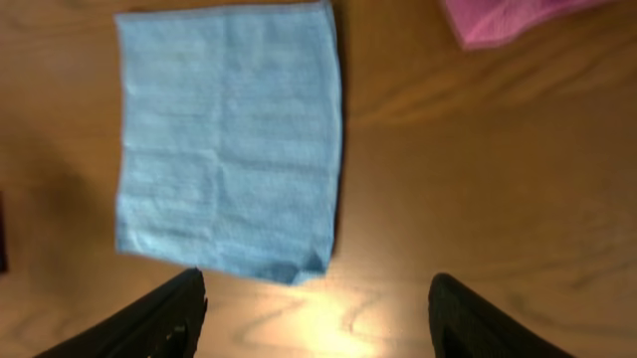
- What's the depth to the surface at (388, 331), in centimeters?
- Around 34.4 centimeters.
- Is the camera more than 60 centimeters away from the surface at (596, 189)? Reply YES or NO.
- NO.
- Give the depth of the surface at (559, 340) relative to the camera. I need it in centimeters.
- The depth is 29.9 centimeters.
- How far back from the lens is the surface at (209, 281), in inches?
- Approximately 15.9 inches.
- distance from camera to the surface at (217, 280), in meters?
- About 0.399 meters.
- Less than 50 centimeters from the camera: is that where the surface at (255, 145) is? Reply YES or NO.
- YES.
